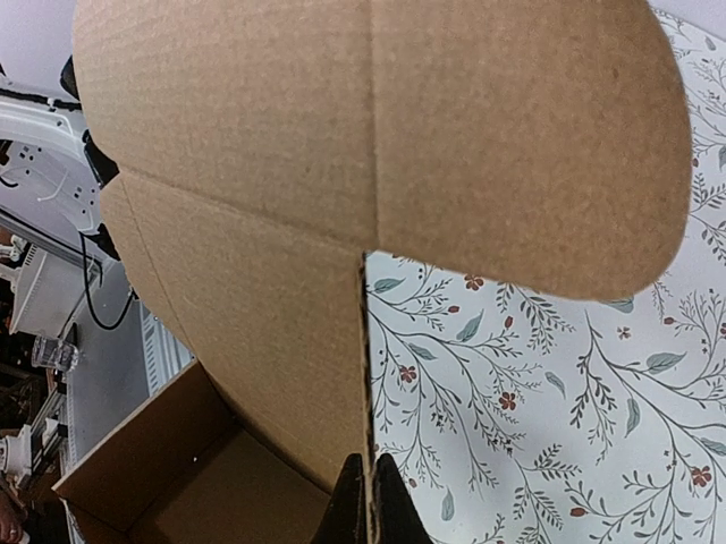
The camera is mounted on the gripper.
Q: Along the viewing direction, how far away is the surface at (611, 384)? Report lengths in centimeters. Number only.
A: 23.1
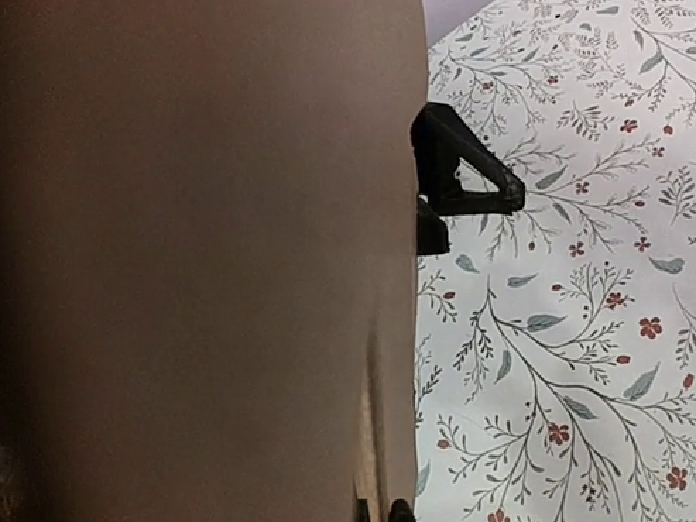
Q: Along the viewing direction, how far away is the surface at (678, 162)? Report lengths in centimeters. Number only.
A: 32.1
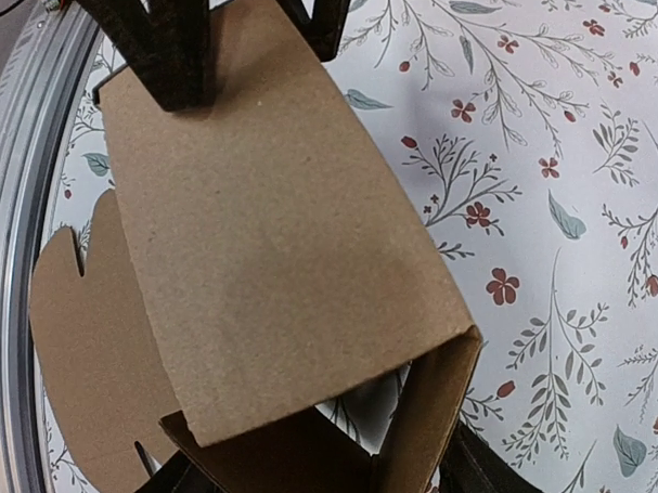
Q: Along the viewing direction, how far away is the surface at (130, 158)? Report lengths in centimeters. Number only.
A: 8.2
